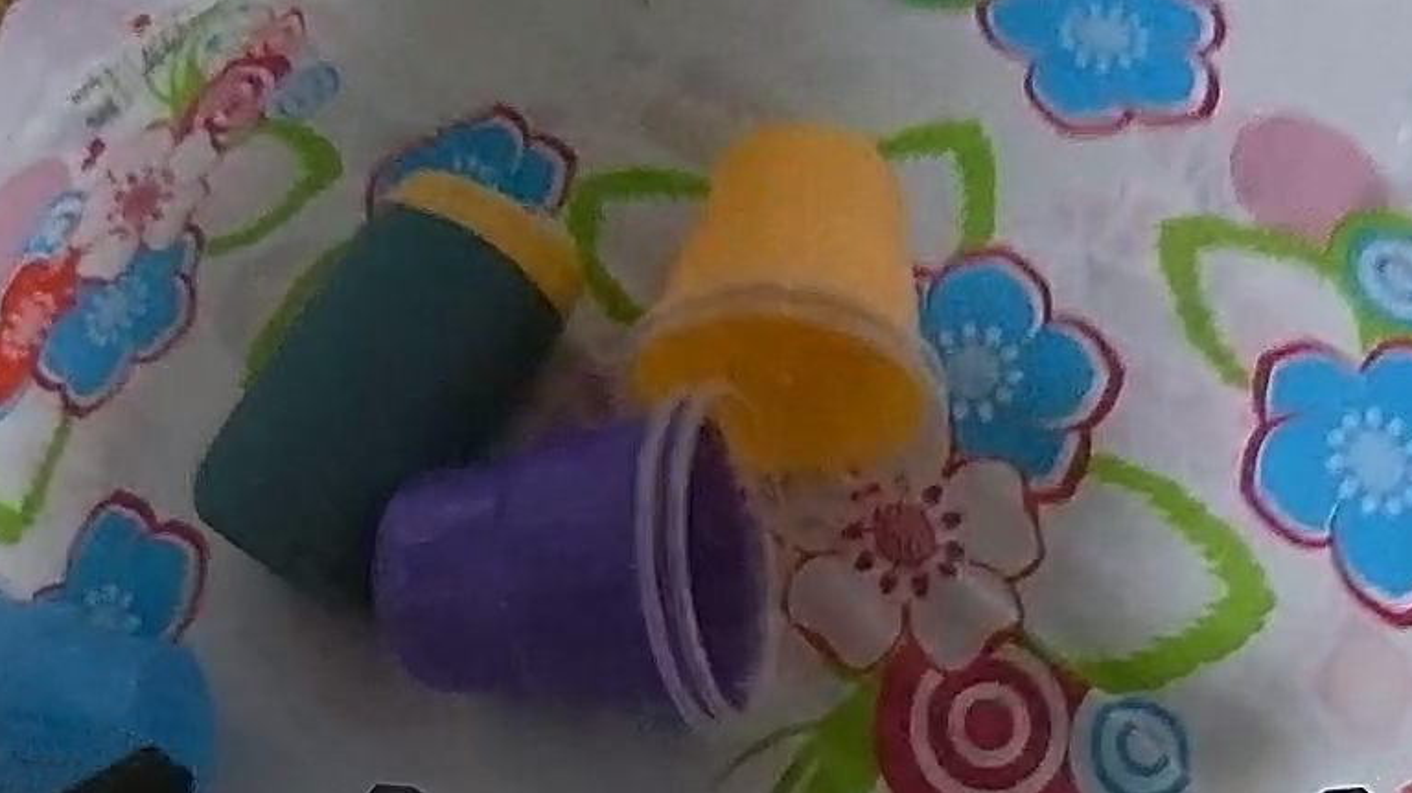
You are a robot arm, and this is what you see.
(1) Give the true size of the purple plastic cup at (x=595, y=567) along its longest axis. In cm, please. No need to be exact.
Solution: About 9 centimeters.
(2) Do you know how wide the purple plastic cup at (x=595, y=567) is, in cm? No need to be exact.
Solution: About 6 centimeters.
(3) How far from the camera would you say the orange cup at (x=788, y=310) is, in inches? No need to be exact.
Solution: About 9 inches.
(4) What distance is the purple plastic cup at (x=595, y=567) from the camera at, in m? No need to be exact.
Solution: About 0.21 meters.
